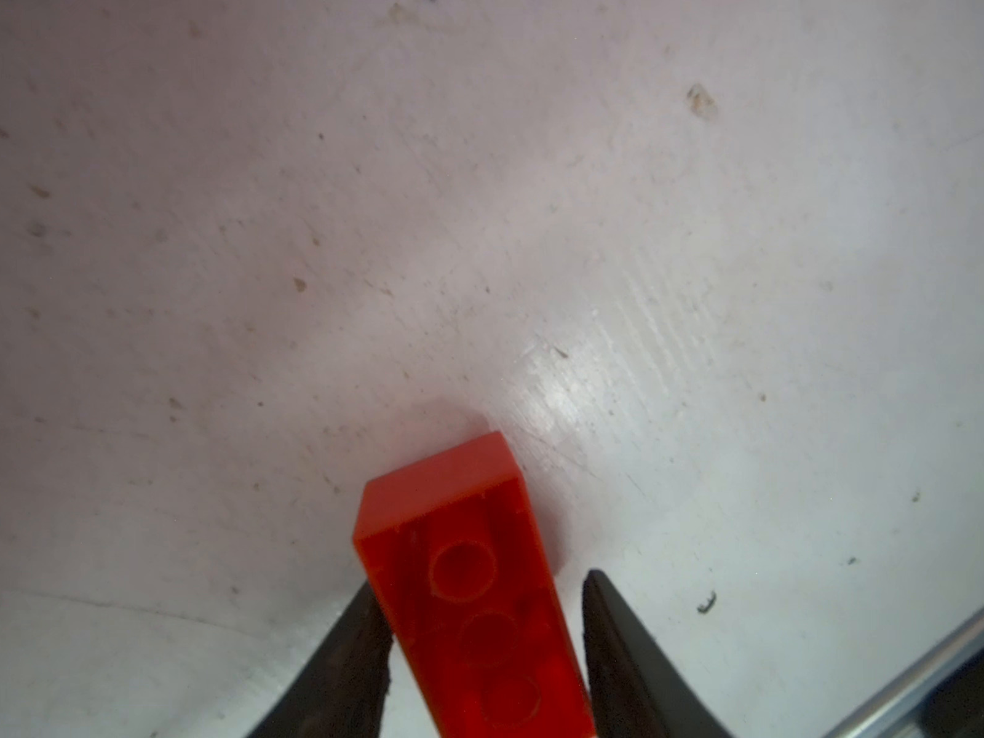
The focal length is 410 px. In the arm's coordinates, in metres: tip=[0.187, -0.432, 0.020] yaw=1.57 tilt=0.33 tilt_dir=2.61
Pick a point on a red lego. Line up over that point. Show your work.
Red lego: pixel (448, 539)
Going straight down, the gripper lands at: (482, 602)
Error right in the image ≈ -0.009 m
Error up in the image ≈ 0.024 m
Image right, in the arm's axes = (cos(yaw), sin(yaw)) = (cos(1.57), sin(1.57)) = (0.001, 1.000)
Image up, in the arm's axes = (-sin(yaw), cos(yaw)) = (-1.000, 0.001)
Move = error right × image right + error up × image up = -0.009 × (0.001, 1.000) + 0.024 × (-1.000, 0.001) = (-0.024, -0.009) m
New position = tip + move = (0.187, -0.432) + (-0.024, -0.009) = (0.163, -0.441) m
Distance to move = √((-0.024)² + (-0.009)²) = 0.026 m
Lined up already (within 0.02 m)? 0.026 ≥ 0.02, so no
